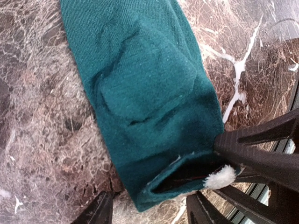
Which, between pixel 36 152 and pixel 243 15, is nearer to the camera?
pixel 36 152

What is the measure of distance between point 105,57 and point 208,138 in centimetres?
8.3

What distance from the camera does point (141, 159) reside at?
3.82 inches

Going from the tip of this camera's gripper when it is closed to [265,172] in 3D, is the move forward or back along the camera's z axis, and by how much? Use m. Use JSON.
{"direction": "back", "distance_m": 0.030}

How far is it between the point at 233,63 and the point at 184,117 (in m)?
0.07

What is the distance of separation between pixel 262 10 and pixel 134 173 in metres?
0.23

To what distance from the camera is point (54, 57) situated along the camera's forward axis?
78mm

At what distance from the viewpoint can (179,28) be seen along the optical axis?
3.71 inches

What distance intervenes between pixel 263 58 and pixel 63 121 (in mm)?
194

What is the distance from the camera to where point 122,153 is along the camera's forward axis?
0.09 m

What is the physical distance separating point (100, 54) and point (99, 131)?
0.04 m

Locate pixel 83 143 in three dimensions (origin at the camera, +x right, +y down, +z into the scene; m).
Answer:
(-0.036, 0.018, 0.088)

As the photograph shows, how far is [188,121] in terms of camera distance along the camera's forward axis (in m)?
0.10

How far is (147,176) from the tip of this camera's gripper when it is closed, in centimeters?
1.3

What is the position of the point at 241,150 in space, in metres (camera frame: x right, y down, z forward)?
(0.054, 0.022, 0.078)

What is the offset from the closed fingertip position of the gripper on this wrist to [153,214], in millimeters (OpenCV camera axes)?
(4, 27, 17)

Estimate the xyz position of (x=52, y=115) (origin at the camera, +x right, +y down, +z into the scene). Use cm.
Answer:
(-5.3, 0.2, 8.1)

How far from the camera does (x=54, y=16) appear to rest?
0.07 meters

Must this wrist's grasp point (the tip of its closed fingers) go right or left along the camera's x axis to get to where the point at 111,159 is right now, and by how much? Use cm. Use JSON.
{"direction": "left", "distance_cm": 2.3}

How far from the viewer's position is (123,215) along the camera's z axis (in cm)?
10.0

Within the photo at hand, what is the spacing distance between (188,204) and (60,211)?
8.6 centimetres

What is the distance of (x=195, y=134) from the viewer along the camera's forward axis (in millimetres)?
102

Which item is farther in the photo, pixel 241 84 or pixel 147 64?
pixel 241 84

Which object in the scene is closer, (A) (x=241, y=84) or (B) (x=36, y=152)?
(B) (x=36, y=152)

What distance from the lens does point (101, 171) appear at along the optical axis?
9.3cm
